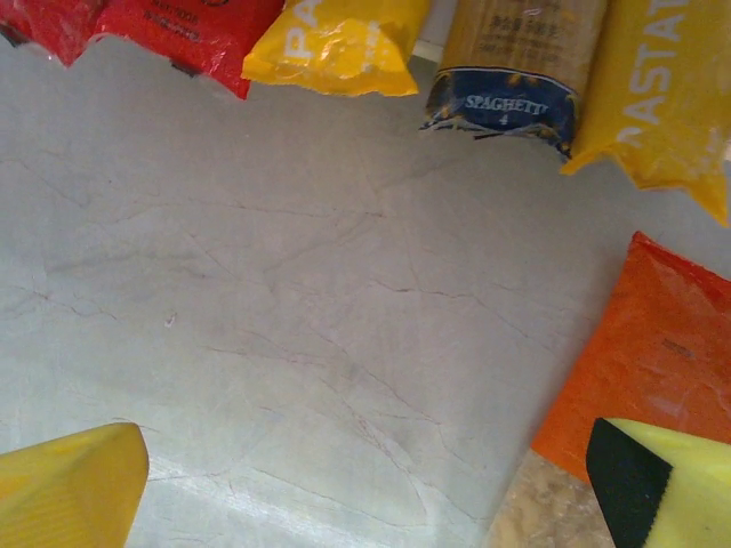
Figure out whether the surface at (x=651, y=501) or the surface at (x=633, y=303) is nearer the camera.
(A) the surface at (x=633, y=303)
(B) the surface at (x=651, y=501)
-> (B) the surface at (x=651, y=501)
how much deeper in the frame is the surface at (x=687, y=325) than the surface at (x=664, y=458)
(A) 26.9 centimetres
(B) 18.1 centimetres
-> (B) 18.1 centimetres
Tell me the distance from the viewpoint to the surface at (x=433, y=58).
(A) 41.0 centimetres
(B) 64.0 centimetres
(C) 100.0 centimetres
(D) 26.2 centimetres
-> (D) 26.2 centimetres
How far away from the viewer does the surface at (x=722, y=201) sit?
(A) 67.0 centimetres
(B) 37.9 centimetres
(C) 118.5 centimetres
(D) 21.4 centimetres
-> (D) 21.4 centimetres
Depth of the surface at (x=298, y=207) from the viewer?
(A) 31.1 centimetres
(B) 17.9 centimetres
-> (A) 31.1 centimetres
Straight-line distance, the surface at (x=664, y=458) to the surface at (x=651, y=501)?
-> 0.9 centimetres
